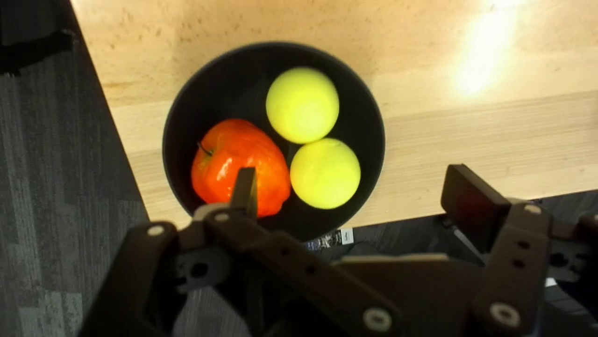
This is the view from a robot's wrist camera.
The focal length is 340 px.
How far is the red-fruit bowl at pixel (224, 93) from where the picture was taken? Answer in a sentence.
The depth of the red-fruit bowl at pixel (224, 93) is 11.1 in.

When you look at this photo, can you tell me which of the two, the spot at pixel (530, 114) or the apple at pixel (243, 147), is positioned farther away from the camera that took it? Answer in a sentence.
Between the spot at pixel (530, 114) and the apple at pixel (243, 147), the greater distance from the camera belongs to the spot at pixel (530, 114).

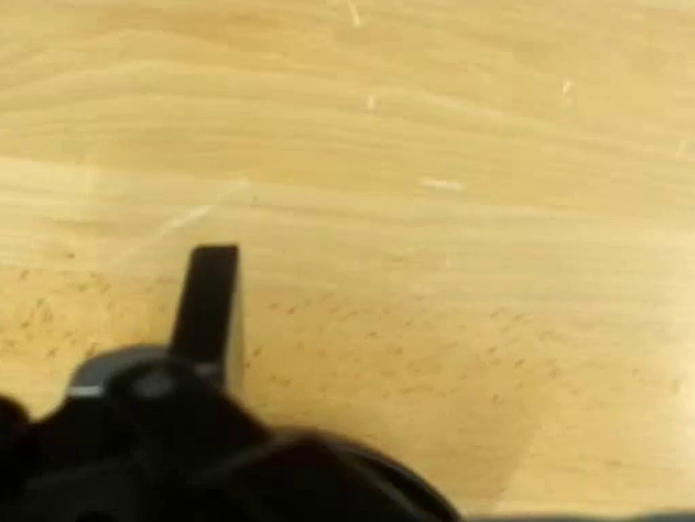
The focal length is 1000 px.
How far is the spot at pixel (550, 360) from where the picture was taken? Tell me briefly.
The depth of the spot at pixel (550, 360) is 16.3 in.

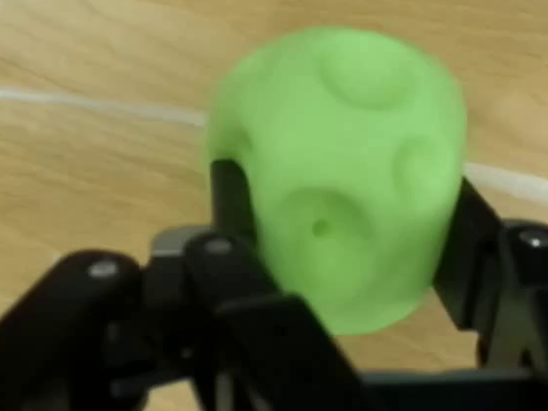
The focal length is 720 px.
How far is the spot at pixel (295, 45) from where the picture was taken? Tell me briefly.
The depth of the spot at pixel (295, 45) is 6.4 in.

